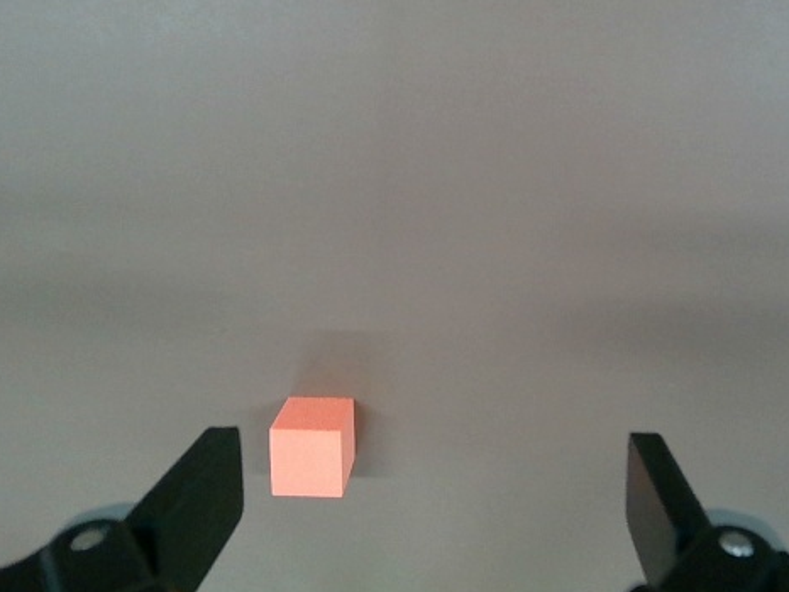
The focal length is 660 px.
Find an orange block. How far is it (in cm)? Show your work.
Pixel: (312, 435)
Opposite edges: (312, 398), (312, 496)
Apparent size = 496 - 398 = 98 px
Real size ≈ 8.2 cm
Depth = focal length * real size / apparent size = 660 * 8.2 / 98 = 55.2 cm
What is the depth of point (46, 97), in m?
0.540
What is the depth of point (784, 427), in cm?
61.4
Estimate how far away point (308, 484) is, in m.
0.552
